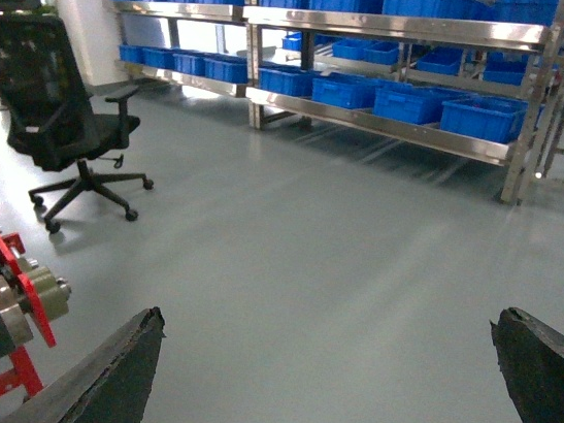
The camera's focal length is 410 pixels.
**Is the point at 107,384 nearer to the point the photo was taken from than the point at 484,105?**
Yes.

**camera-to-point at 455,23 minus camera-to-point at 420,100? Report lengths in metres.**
-0.33

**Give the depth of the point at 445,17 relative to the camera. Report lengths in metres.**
2.19

